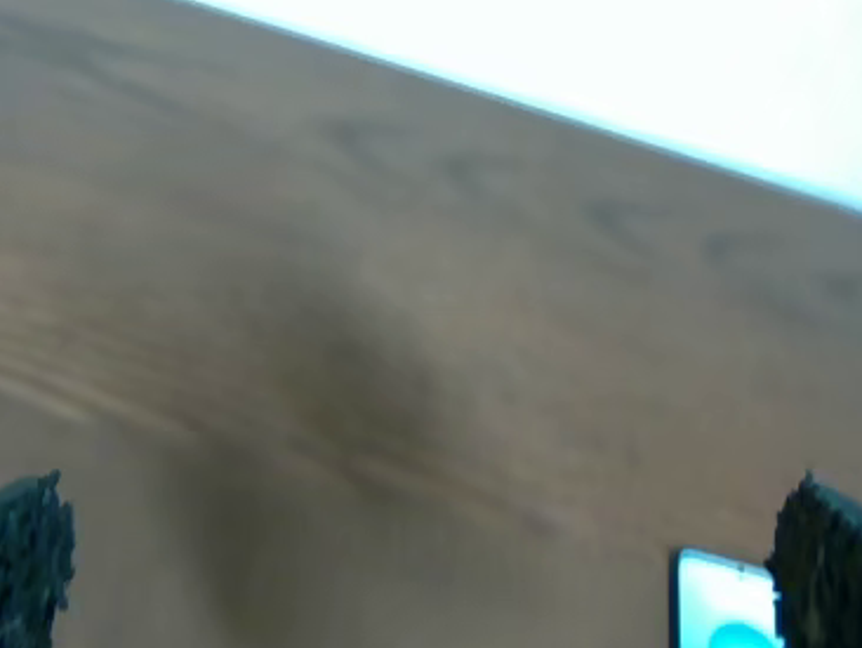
Is the phone found on the right side of the jaws from the camera's view? Yes or no?
yes
What's the distance to the phone from the camera position?
381 millimetres
What's the image-vertical offset of the phone from the gripper's line in the wrist camera?
270 millimetres down
